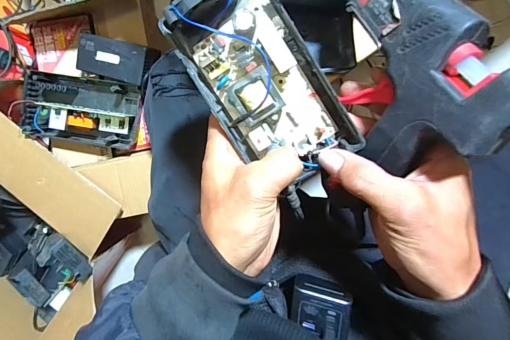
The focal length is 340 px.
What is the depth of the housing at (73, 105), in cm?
64.9
